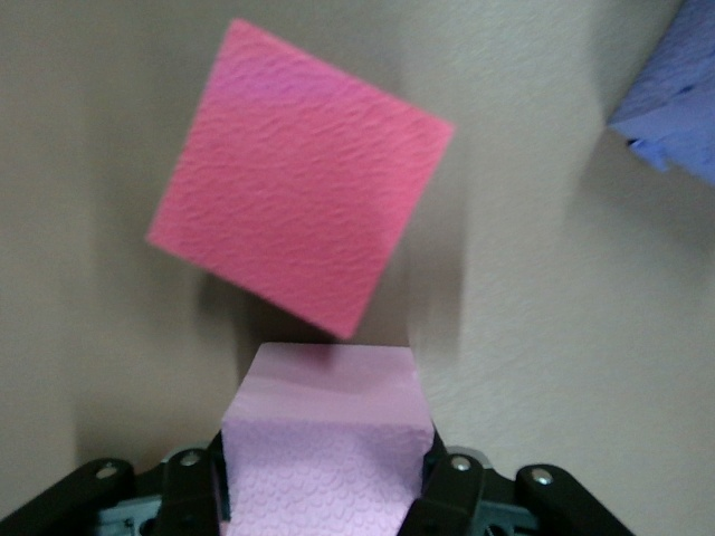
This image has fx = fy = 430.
How far from the camera would you say the light pink block located at (326, 441) is?
Answer: 11.6cm.
How far from the camera would you say pixel (682, 307) is?
Answer: 16.6cm.
How far from the camera would you say pixel (293, 408) is?
Answer: 12.1cm.
How far from the camera would you say pixel (60, 210) is?
Answer: 17.0cm.
How far from the camera would you say pixel (143, 496) is?
Answer: 10.7cm.
How far from the camera would you say pixel (441, 474) is?
Answer: 11.0cm.
